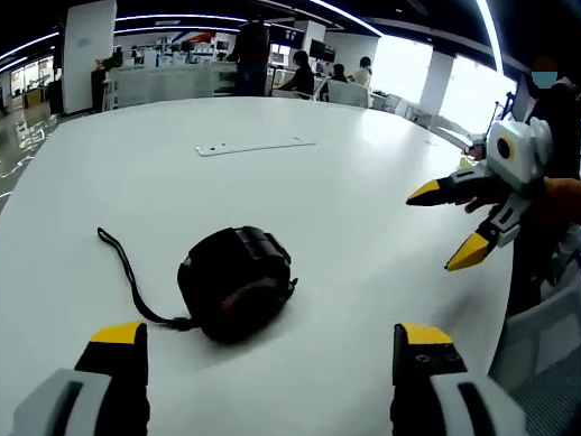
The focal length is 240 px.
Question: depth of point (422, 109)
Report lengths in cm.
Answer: Looks like 487.0 centimeters.

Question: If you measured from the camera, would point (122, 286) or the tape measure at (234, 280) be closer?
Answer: The tape measure at (234, 280) is closer to the camera.

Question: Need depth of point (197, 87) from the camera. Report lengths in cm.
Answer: 89.3 centimeters from the camera.

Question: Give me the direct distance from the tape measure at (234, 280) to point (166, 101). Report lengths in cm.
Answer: ~97.3 centimeters

